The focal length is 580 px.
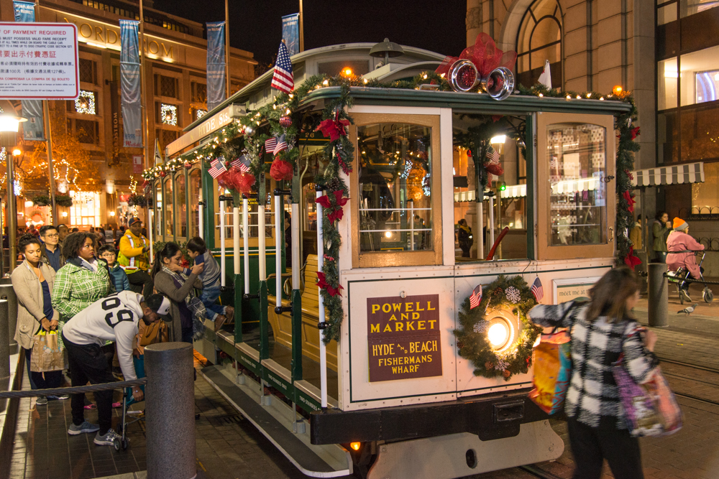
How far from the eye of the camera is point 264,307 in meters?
5.84

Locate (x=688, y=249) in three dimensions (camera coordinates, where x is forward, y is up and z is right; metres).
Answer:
(11.95, -0.21, 6.81)

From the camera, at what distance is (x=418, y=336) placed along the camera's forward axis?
169 inches

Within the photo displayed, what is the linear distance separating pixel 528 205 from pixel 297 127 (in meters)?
2.03

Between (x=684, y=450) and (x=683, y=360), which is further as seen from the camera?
(x=683, y=360)

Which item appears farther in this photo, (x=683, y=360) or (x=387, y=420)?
(x=683, y=360)

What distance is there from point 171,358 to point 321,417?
111cm

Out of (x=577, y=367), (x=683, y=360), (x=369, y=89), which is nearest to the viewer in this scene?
(x=577, y=367)

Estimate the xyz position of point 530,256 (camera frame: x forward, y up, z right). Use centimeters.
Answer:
(479, -14, 142)

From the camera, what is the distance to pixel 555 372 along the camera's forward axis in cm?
336

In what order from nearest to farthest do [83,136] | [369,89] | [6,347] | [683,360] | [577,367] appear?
[577,367]
[369,89]
[6,347]
[683,360]
[83,136]

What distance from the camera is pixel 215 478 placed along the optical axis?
475cm

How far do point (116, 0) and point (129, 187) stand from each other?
19.0 metres

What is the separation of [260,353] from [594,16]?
16.8 metres

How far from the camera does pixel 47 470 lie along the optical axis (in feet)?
16.3

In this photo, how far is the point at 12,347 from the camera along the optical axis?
8.20 meters

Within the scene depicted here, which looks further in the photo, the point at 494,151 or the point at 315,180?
the point at 494,151

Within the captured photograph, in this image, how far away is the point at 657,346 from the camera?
8.70 meters

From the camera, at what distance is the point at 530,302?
457 cm

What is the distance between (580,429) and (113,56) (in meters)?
56.8

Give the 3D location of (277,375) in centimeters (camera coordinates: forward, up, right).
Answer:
(536, -126, -76)

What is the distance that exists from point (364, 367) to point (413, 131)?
194 cm

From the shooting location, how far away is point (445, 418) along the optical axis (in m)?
4.24
